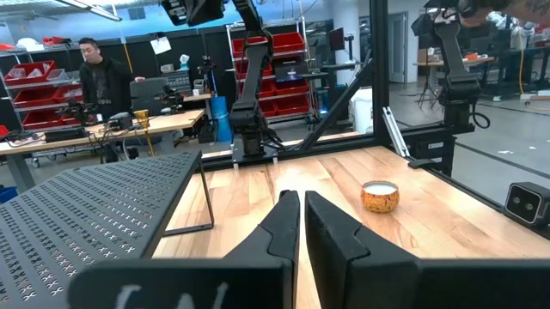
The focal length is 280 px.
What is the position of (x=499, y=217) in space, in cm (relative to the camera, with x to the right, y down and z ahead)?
(32.7, 8.9, 40.6)

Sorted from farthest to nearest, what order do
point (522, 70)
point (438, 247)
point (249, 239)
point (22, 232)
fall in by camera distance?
point (522, 70) → point (438, 247) → point (22, 232) → point (249, 239)

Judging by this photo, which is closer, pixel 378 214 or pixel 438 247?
pixel 438 247

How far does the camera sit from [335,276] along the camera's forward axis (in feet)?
0.226

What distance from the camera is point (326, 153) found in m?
0.779

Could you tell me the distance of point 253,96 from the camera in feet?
2.423

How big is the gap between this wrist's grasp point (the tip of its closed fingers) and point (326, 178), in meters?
0.517

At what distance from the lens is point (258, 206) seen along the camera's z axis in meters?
0.532

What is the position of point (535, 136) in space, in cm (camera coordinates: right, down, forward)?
(255.3, -20.2, 272.2)

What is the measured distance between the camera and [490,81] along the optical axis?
3.908 m

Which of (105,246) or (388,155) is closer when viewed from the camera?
(105,246)

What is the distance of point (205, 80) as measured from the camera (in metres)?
4.406

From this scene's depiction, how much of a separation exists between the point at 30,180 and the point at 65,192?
106.43 inches

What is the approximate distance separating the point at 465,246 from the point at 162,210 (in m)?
0.370

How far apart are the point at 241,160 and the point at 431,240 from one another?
1.642ft

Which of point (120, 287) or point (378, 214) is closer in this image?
point (120, 287)

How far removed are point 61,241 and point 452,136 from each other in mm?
869

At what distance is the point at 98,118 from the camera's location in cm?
250.8

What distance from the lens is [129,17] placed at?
413.6 centimetres

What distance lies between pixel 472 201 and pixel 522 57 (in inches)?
182.34

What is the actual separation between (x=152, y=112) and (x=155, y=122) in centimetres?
43.2

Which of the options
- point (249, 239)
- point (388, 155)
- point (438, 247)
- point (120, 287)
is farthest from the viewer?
point (388, 155)

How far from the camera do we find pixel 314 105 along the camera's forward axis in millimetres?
4670

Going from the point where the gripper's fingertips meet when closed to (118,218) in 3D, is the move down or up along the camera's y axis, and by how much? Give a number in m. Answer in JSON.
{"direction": "down", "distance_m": 0.037}

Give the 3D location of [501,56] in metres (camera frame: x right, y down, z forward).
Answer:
(3.079, -1.391, 3.784)

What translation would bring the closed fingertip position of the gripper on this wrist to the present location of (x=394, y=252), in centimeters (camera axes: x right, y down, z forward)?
(1.6, 0.2, -4.9)

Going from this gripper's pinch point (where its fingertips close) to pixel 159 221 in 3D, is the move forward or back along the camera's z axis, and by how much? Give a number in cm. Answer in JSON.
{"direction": "forward", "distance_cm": 13.0}
